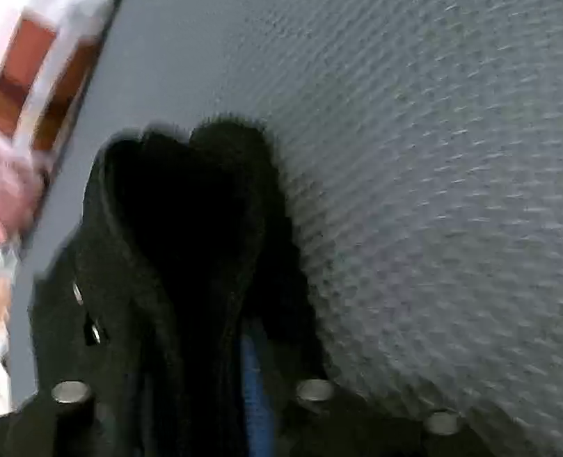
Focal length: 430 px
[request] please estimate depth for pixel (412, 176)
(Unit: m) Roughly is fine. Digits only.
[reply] 0.10
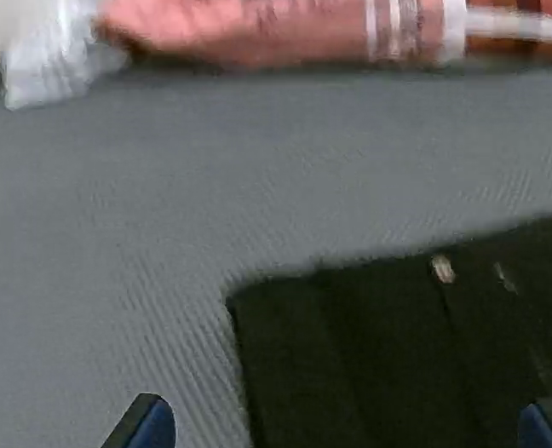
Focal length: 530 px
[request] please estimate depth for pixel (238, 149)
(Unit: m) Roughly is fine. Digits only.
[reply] 0.41
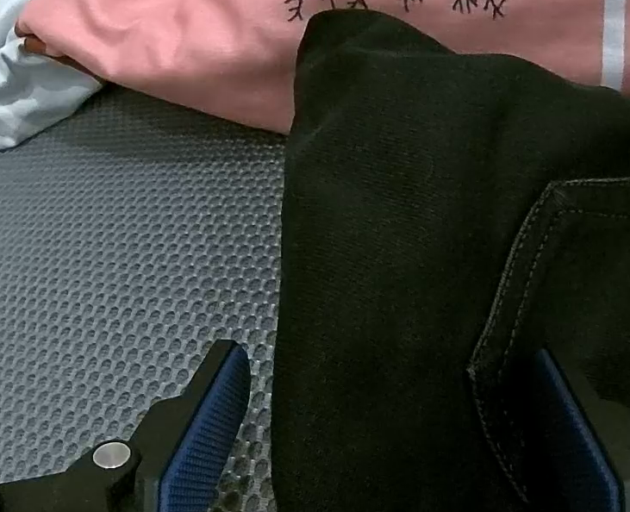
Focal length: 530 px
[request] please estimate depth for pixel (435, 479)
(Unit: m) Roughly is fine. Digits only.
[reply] 0.10
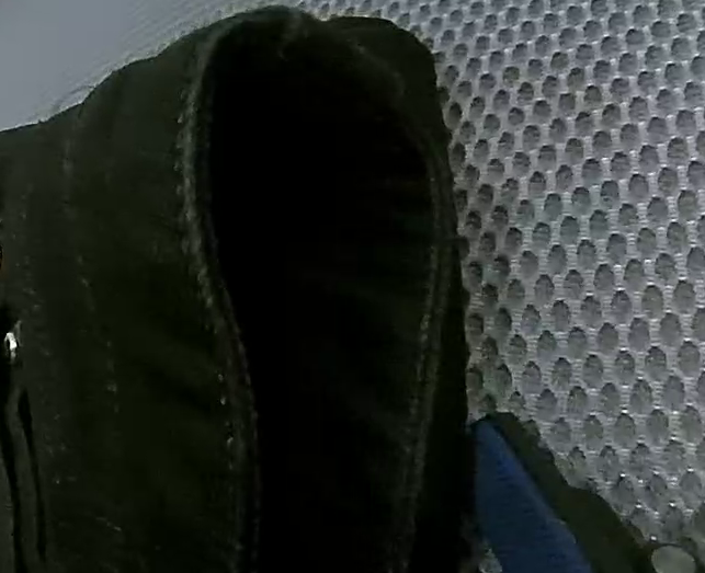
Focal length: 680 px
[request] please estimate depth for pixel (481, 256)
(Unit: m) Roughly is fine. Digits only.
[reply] 0.14
